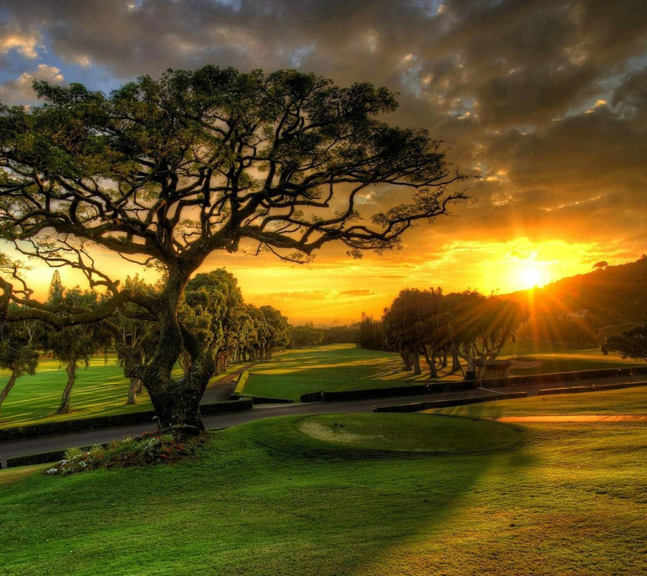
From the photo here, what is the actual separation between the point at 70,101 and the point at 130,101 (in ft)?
6.89

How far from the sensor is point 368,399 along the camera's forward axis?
36781 millimetres

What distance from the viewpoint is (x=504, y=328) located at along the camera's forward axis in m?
50.3

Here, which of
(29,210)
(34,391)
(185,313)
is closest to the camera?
(29,210)

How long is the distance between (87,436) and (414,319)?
39.1m

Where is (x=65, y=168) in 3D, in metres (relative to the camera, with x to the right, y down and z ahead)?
(-8.07, -3.75, 12.26)

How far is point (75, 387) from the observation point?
190ft

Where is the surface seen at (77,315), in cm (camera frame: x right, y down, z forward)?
(-1024, 114, 1630)

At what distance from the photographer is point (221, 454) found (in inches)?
549

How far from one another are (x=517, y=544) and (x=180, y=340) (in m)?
14.5

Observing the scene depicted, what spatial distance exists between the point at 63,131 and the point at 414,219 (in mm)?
14921

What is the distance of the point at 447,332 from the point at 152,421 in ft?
120

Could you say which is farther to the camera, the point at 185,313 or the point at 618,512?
the point at 185,313

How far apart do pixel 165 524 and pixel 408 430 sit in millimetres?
11979

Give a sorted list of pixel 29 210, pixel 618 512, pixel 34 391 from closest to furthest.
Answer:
1. pixel 618 512
2. pixel 29 210
3. pixel 34 391

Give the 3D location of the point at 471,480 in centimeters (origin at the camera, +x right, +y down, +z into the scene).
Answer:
(350, 455, 924)

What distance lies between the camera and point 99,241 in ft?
53.9

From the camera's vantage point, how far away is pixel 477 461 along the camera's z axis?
12062 millimetres

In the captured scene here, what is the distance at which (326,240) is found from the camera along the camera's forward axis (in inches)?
742

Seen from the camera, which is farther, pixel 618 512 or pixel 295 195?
pixel 295 195

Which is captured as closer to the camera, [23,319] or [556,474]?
[556,474]

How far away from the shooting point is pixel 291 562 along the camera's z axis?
5.74 meters

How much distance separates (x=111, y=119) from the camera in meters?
14.7
